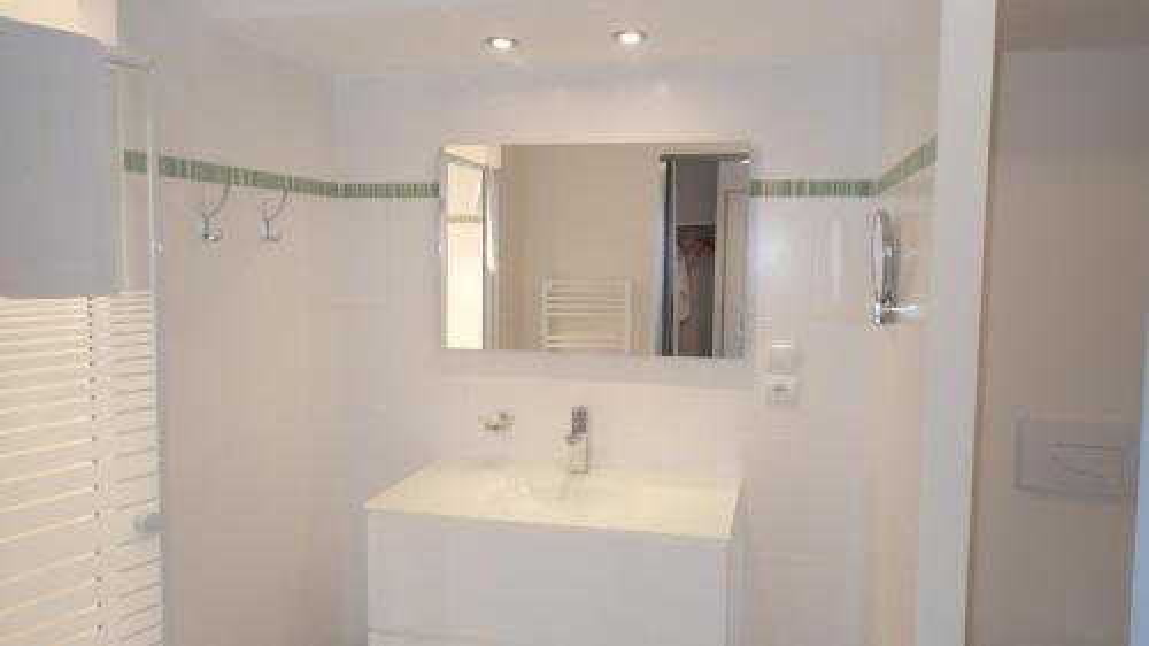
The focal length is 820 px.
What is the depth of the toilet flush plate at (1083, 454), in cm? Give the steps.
Edges: (1015, 456), (1137, 462)
Physical size ~ 32.0 cm
Size in the image = sqrt((1137 - 1015)**2 + (462 - 456)**2) = 122 px
Distance from the camera = focal length * physical size / size in the image = 820 * 32.0 / 122 = 215.1 cm
